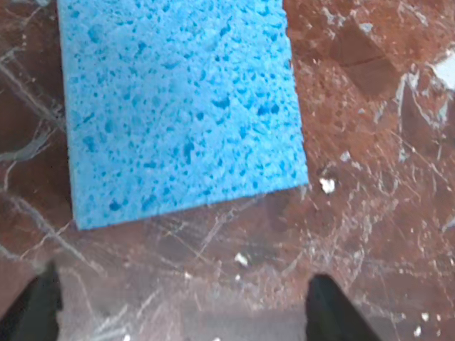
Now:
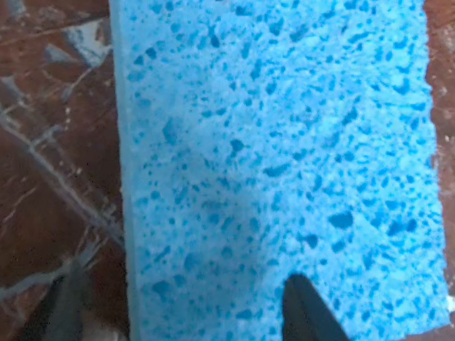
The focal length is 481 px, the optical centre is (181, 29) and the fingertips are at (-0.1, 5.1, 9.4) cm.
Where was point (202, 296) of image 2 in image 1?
[119, 149]
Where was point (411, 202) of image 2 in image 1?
[274, 92]
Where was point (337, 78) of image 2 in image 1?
[215, 3]
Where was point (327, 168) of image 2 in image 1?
[209, 65]
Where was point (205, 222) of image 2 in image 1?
[120, 98]
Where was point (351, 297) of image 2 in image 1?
[231, 158]
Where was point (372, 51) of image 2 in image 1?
out of view
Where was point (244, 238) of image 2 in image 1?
[149, 110]
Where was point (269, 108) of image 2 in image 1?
[164, 21]
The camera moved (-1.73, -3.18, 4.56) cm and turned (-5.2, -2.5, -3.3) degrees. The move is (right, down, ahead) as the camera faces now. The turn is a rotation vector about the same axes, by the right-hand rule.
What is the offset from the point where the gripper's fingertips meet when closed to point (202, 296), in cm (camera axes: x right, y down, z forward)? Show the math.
Match in image 1: (119, 149)
Lens distortion: small
With the camera's turn undone = (119, 149) rotated by (5.2, 2.5, 3.3) degrees = (136, 100)
Shift in y = 100 - 296 = -196 px
Pixels from centre = 100 - 29 = 71 px
Depth = (focal length × move down - pixels from centre × move ahead) / shift = (481 × (-3.18) - 71 × 4.56) / (-196) = (-1529.58 - 323.76) / (-196) = -1853.34 / (-196) = 9.5 cm
Right of the camera ≈ 0.4 cm
Down from the camera ≈ 4.9 cm
Offset = (right, down, depth) - fingertips = (0.4, 4.9, 9.5) - (-0.1, 5.1, 9.4) = (0.5, -0.2, 0.1) cm
Between the fingers? yes
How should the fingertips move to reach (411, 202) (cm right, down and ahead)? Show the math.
Match in image 1: (274, 92)
Lens distortion: small
With the camera's turn undone = (274, 92) rotated by (5.2, 2.5, 3.3) degrees = (293, 54)
Shift in y = 54 - 202 = -148 px
Pixels from centre = 54 - 29 = 25 px
Depth = (focal length × move down - pixels from centre × move ahead) / shift = (481 × (-3.18) - 25 × 4.56) / (-148) = (-1529.58 - 114) / (-148) = -1643.58 / (-148) = 11.1 cm
Right of the camera ≈ 5.3 cm
Down from the camera ≈ 3.7 cm
Offset = (right, down, depth) - fingertips = (5.3, 3.7, 11.1) - (-0.1, 5.1, 9.4) = (5.4, -1.4, 1.7) cm
Between the fingers? no
